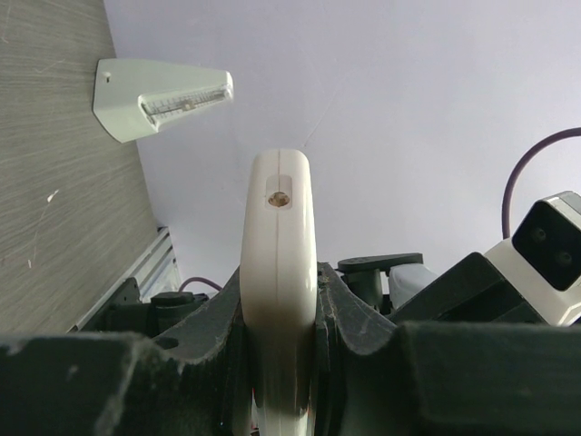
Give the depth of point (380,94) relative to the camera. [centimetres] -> 74.1 centimetres
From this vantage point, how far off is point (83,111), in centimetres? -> 54.5 centimetres
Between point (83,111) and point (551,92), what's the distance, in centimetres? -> 82.4 centimetres
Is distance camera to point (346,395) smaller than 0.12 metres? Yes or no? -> yes
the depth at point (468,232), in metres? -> 0.830 metres
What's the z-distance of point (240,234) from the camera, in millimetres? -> 824 millimetres
